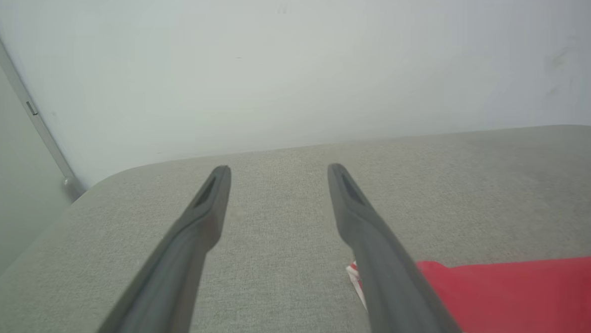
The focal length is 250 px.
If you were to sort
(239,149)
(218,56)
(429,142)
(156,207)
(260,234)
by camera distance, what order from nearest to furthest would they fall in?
(260,234), (156,207), (429,142), (218,56), (239,149)

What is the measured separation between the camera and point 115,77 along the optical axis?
59.1 cm

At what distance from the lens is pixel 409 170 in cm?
39.2

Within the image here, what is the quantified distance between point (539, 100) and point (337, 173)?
0.939 m

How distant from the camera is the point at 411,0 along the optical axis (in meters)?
0.544

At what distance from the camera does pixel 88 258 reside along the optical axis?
0.290 meters

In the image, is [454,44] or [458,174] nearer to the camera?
[458,174]

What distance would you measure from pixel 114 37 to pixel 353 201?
0.715 meters

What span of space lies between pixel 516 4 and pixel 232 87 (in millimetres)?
733

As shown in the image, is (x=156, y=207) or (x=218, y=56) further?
(x=218, y=56)

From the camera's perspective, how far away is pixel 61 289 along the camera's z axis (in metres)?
0.255

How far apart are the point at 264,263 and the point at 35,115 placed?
80.3 cm

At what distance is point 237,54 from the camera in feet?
1.899

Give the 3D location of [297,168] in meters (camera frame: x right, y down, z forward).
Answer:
(0.002, 0.003, 0.428)

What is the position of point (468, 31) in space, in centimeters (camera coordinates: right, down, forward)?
(43.0, -33.3, 58.6)

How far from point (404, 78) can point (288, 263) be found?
576mm

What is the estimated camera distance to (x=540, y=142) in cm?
44.5

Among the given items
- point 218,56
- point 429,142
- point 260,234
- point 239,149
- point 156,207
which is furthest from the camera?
point 239,149

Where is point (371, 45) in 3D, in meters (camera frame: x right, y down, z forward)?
(0.184, -0.296, 0.586)

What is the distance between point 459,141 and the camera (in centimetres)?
47.1

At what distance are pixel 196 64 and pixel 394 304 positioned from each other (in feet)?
2.148

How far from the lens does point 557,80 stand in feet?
2.188
